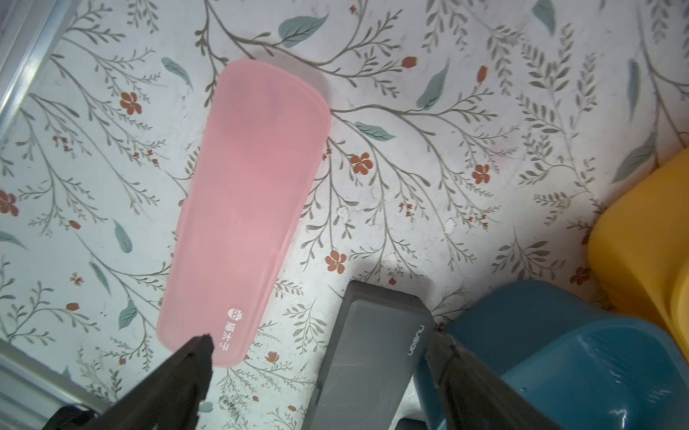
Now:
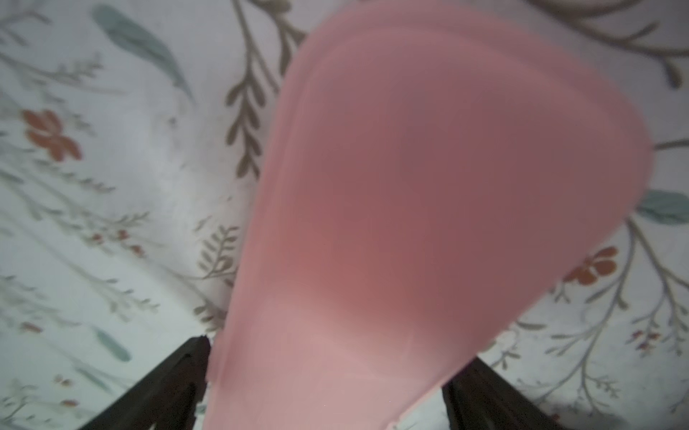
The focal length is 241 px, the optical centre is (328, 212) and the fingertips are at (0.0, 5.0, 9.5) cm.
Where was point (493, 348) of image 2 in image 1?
[339, 221]
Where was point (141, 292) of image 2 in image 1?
[151, 191]
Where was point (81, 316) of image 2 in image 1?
[109, 212]
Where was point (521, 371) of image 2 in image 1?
[359, 240]
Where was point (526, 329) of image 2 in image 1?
[350, 205]
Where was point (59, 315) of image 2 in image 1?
[96, 213]
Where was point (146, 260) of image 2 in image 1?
[158, 168]
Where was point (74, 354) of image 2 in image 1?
[92, 248]
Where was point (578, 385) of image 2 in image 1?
[392, 248]
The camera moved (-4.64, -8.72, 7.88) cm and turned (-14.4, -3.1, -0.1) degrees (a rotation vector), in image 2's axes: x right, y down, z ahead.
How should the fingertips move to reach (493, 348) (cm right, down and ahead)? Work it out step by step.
In image 1: (339, 221)
Lens distortion: small
Without the rotation = (339, 221) rotated by (14.4, 3.1, 0.1) degrees = (353, 160)
Shift in y = 160 - 348 = -188 px
Pixels from centre = 160 - 212 = -52 px
Depth = (focal length · move down - pixels from centre · move ahead) / shift = (241 · (-8.72) - (-52) · 7.88) / (-188) = (-2101.52 - (-409.76)) / (-188) = -1691.76 / (-188) = 9.0 cm
Right of the camera ≈ 6.2 cm
Down from the camera ≈ 4.8 cm
Offset = (right, down, depth) - fingertips = (6.2, 4.8, 9.0) - (0.0, 5.0, 9.5) = (6.2, -0.2, -0.5) cm
If I closed now, would that point be between the fingertips? no
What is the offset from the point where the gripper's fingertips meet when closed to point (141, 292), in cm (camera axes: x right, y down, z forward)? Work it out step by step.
In image 1: (151, 191)
Lens distortion: small
Without the rotation = (151, 191) rotated by (14.4, 3.1, 0.1) degrees = (162, 129)
Shift in y = 129 - 292 = -163 px
Pixels from centre = 129 - 212 = -83 px
Depth = (focal length · move down - pixels from centre · move ahead) / shift = (241 · (-8.72) - (-83) · 7.88) / (-163) = (-2101.52 - (-654.04)) / (-163) = -1447.48 / (-163) = 8.9 cm
Right of the camera ≈ -6.9 cm
Down from the camera ≈ 2.8 cm
Offset = (right, down, depth) - fingertips = (-6.9, 2.8, 8.9) - (0.0, 5.0, 9.5) = (-6.9, -2.2, -0.6) cm
If I closed now, would that point be between the fingertips? no
